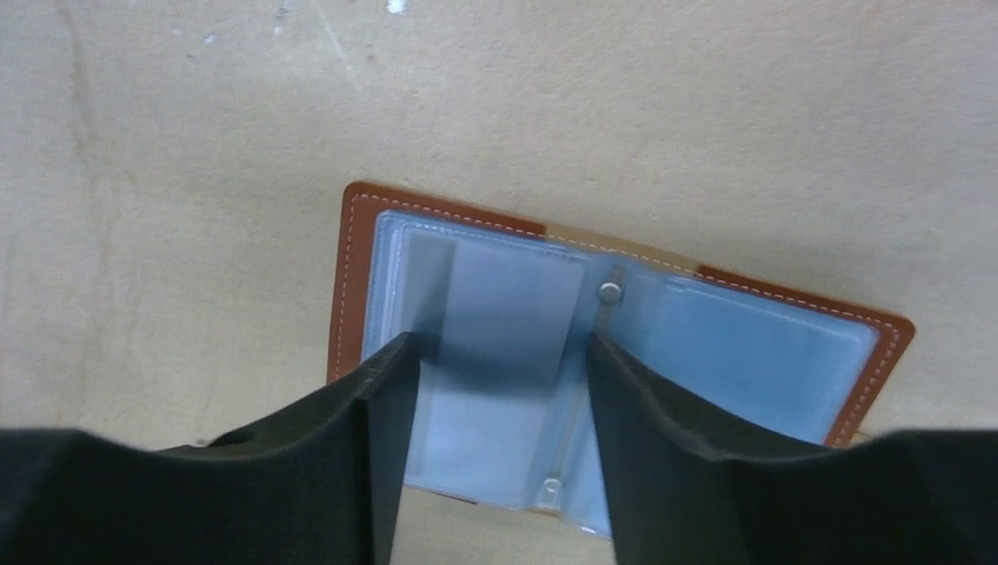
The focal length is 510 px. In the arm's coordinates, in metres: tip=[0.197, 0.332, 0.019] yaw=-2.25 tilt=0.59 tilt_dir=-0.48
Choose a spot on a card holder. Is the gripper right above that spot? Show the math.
Card holder: at (479, 279)
Where the gripper would land: (506, 333)
Error right in the picture: about -0.007 m
Error up in the picture: about 0.017 m
Picture right, in the arm's axes = (cos(yaw), sin(yaw)) = (cos(-2.25), sin(-2.25)) = (-0.628, -0.778)
Picture up, in the arm's axes = (-sin(yaw), cos(yaw)) = (0.778, -0.628)
Move = error right * picture right + error up * picture up = -0.007 * (-0.628, -0.778) + 0.017 * (0.778, -0.628) = (0.018, -0.005) m
Goal = tip + move = (0.197, 0.332) + (0.018, -0.005) = (0.215, 0.327) m
Distance to move = sqrt(0.018^2 + (-0.005)^2) = 0.019 m
Lined up (within 0.02 m)? 0.019 < 0.02, so yes
